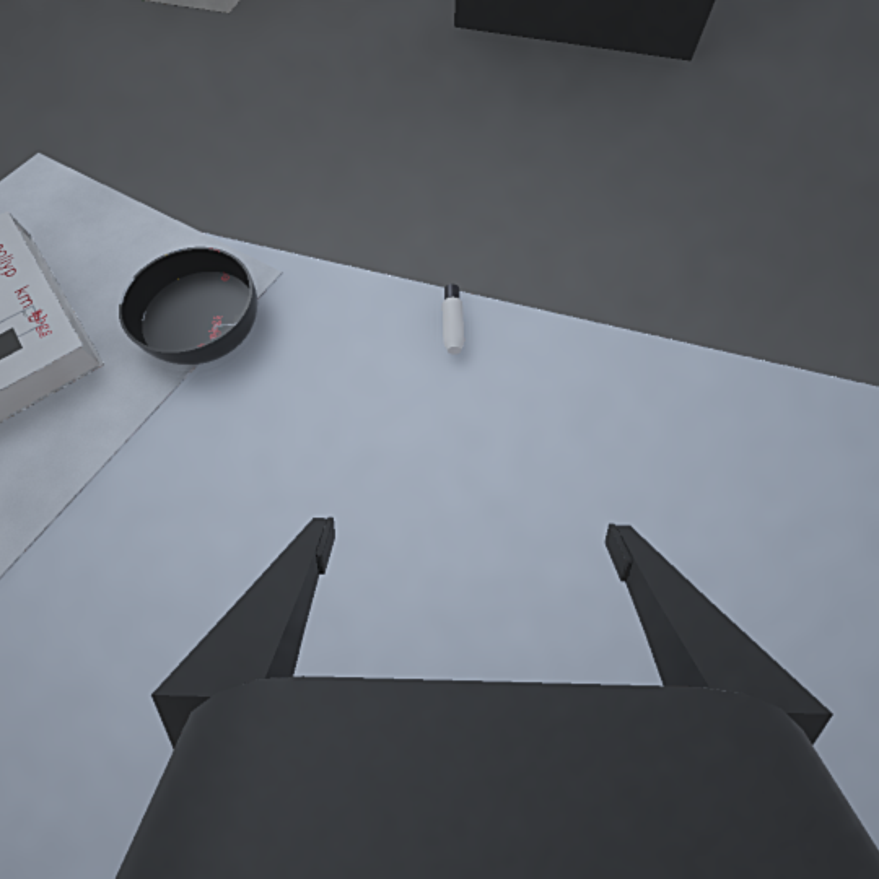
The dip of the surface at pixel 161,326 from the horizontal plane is 0 degrees.
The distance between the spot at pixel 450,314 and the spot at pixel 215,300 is 16.0 cm.
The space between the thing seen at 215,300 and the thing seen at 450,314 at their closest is 12.1 cm.
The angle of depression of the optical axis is 66 degrees.
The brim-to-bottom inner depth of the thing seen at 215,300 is 1.8 cm.
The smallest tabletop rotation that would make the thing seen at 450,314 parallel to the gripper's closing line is 88 degrees.
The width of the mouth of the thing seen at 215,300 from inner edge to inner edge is 8.1 cm.
